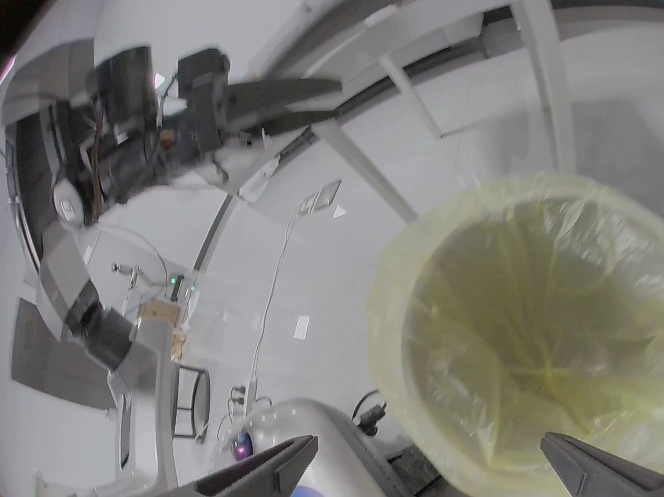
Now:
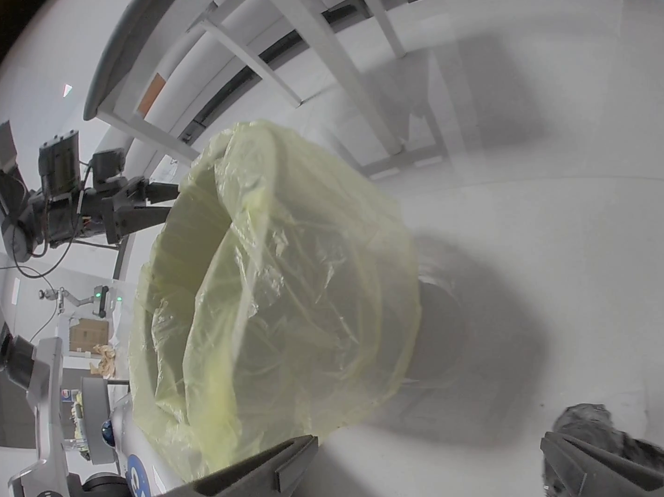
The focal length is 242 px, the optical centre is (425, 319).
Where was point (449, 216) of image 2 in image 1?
hidden
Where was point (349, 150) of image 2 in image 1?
hidden
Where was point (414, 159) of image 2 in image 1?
hidden
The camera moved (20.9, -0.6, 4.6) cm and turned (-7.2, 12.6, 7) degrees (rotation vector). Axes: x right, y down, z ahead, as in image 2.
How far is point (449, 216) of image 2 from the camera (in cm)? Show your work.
In image 1: hidden, so can't triangulate
Depth by eye ≈ 31.4 cm
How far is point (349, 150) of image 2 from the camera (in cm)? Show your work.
In image 1: hidden, so can't triangulate
Depth by eye ≈ 40.0 cm
